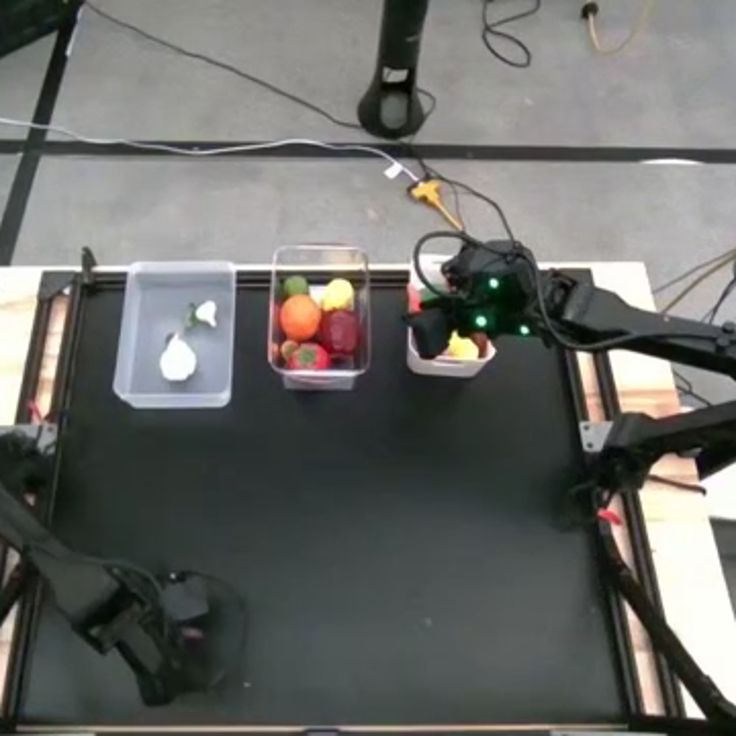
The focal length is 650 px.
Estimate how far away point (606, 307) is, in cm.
74.9
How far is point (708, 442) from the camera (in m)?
0.801
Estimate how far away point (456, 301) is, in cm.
86.4
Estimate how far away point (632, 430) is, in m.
0.896
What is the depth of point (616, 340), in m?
0.748
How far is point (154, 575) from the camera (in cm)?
86.5
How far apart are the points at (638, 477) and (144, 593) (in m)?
0.704
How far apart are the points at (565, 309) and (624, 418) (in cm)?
26.4
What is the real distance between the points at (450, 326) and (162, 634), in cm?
53.1
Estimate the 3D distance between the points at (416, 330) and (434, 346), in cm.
3.2
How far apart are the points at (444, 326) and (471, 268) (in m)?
0.082
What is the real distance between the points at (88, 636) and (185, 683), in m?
0.164
